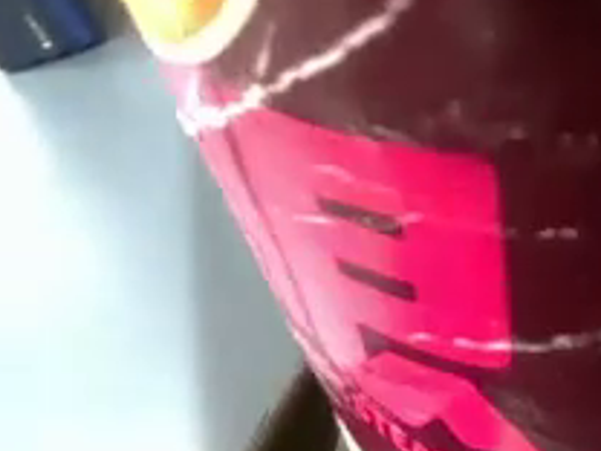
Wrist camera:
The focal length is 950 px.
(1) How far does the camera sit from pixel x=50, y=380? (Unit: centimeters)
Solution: 25.0
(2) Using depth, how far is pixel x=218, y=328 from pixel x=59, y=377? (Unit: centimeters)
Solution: 4.0
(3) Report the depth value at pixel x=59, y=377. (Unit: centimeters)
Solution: 25.0
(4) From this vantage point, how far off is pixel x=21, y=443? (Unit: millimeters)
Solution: 240
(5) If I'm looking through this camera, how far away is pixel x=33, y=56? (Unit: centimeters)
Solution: 33.5
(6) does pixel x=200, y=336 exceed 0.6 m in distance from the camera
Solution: No.
